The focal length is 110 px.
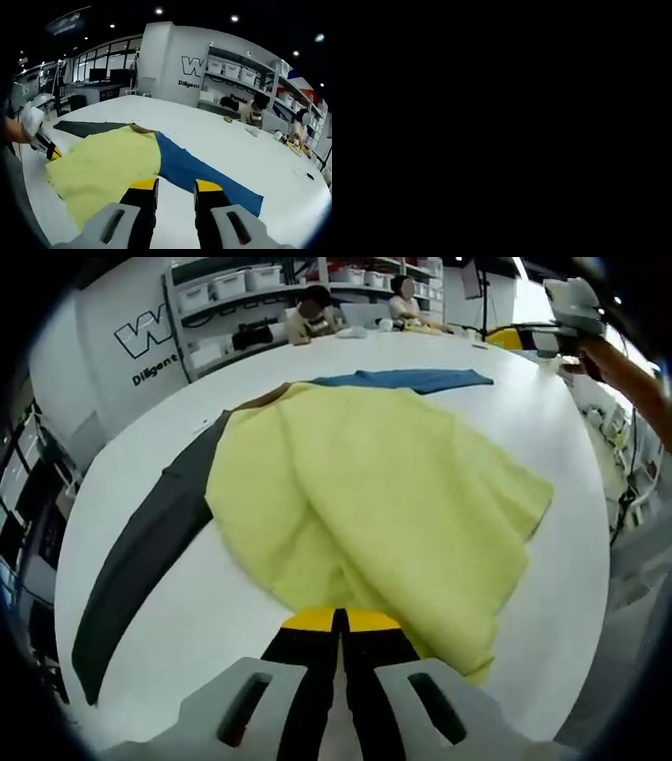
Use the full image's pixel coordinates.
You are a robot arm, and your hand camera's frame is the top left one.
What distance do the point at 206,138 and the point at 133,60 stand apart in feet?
8.445

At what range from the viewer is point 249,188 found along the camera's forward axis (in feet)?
0.763

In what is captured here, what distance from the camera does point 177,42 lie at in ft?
6.724

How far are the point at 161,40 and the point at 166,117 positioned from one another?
2.367m

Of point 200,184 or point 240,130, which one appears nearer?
point 200,184

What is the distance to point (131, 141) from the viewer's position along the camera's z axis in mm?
357

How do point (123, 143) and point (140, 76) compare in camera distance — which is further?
point (140, 76)

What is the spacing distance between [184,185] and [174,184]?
0.080 ft

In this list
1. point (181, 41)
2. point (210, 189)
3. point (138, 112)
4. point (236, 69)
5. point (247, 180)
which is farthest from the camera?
point (181, 41)

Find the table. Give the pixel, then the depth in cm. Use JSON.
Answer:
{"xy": [218, 145], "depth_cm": 44.2}

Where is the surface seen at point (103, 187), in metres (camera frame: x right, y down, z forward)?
(-0.151, 0.127, 0.183)

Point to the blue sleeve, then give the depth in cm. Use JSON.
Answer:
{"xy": [202, 173], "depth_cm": 28.4}

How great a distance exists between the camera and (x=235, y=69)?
1483 mm

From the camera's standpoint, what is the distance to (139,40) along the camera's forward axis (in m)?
2.570

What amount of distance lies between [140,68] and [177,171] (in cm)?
263.3

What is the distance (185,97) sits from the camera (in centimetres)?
254.6

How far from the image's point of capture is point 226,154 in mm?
390

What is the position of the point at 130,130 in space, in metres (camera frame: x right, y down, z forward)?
(-0.170, 0.001, 0.418)

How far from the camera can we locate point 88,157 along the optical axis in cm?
23.3
